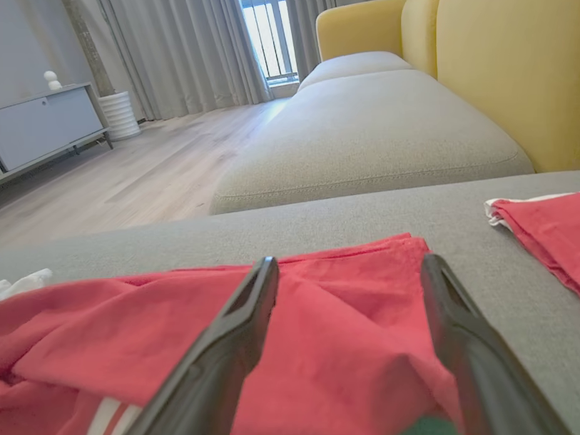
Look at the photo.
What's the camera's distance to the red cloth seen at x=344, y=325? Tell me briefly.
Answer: The depth is 0.15 metres.
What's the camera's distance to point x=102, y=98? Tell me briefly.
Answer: The depth is 3.13 metres.
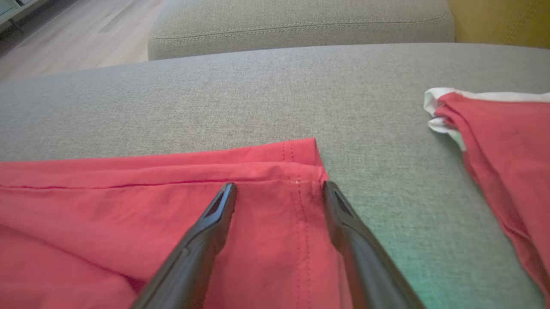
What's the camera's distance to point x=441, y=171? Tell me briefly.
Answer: The depth is 0.12 metres.
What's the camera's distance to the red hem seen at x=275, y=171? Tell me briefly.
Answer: The depth is 0.12 metres.
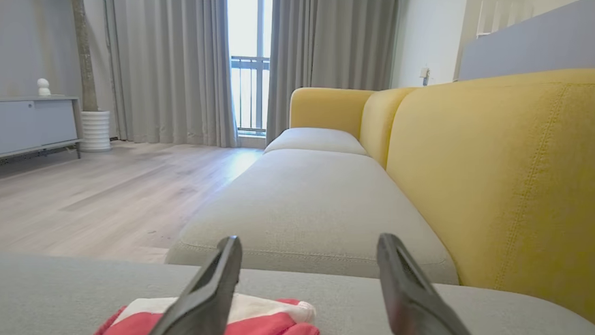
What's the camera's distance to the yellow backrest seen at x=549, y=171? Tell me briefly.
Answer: The depth is 0.49 metres.
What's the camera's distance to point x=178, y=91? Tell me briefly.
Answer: The depth is 3.84 metres.
